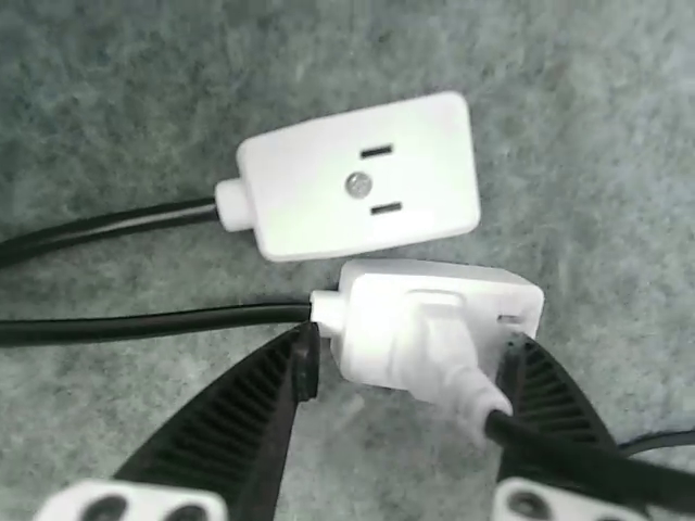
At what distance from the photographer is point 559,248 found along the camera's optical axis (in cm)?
12.7

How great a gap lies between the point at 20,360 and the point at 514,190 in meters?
0.128

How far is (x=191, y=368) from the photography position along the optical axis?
0.124 meters

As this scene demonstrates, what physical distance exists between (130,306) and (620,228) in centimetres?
12.5

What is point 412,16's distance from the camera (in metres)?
0.109

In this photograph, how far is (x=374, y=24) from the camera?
108mm

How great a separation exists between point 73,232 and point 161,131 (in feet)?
0.096

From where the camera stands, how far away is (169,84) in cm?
10.7

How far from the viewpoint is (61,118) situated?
0.106 metres

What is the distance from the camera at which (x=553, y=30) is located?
0.112 meters

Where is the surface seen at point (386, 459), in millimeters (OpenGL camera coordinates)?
(8, -56, -138)

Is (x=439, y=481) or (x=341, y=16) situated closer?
(x=341, y=16)

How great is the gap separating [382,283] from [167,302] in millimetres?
53

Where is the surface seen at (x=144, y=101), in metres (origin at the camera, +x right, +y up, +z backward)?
(-0.046, 0.035, -0.107)

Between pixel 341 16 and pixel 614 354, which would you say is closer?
pixel 341 16

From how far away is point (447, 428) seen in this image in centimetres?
13.6
